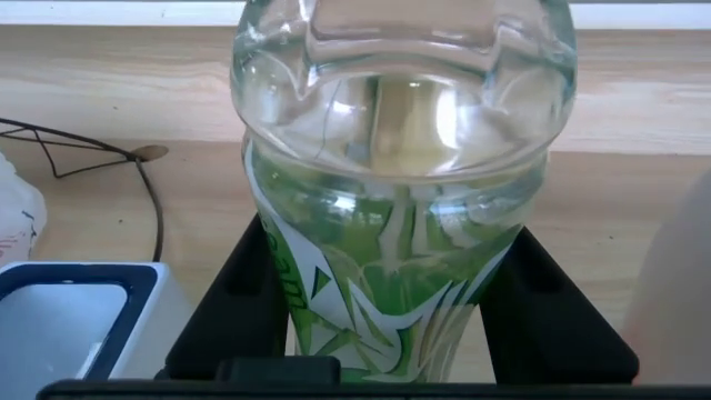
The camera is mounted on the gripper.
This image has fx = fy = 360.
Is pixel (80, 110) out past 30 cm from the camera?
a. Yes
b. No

a

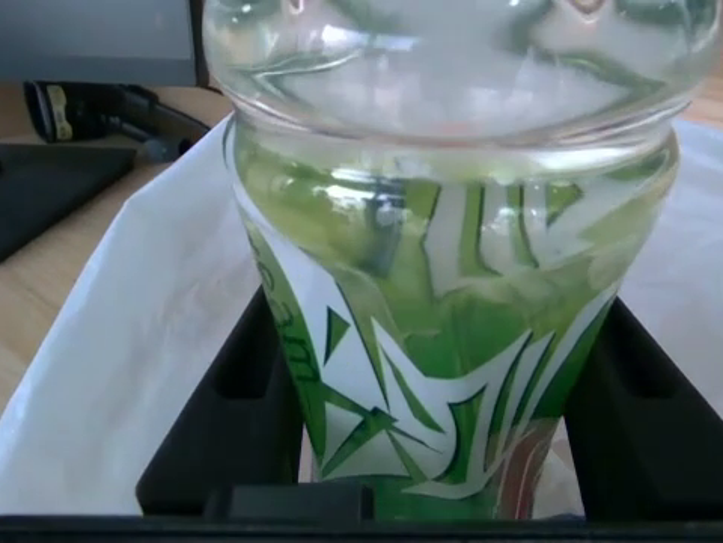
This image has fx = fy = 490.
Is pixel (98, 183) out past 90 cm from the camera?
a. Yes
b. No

b

